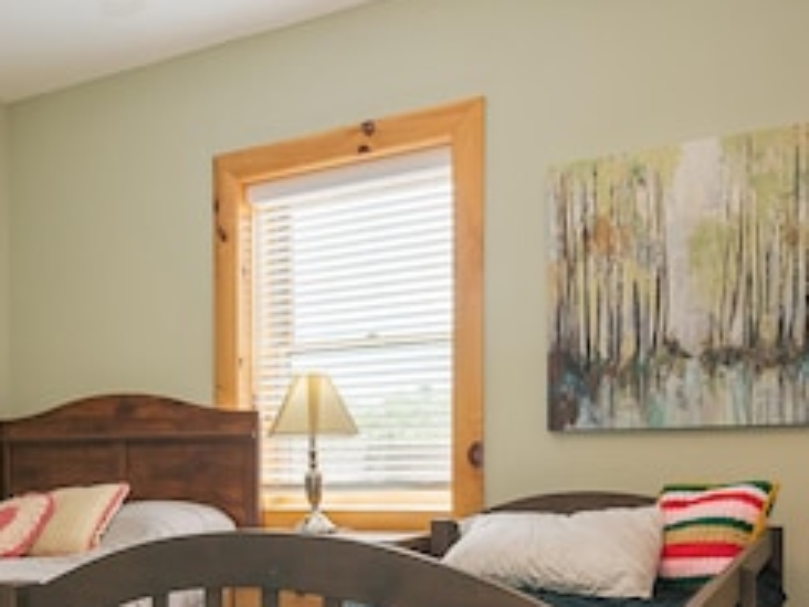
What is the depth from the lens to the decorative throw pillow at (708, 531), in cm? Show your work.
Opposite edges: (655, 504), (775, 504)
True span across the view ≈ 31.7 cm
Span in the image = 775 − 655 = 120 px
Focal length ≈ 1020 px
Distance = focal length × true span / span in the image = 1020 × 31.7 / 120 = 269.4 cm
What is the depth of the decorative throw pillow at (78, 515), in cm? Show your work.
Opposite edges: (28, 553), (129, 486)
True span across the view ≈ 42.6 cm
Span in the image = √((129 − 28)² + (553 − 486)²) = 121 px
Distance = focal length × true span / span in the image = 1020 × 42.6 / 121 = 359.1 cm
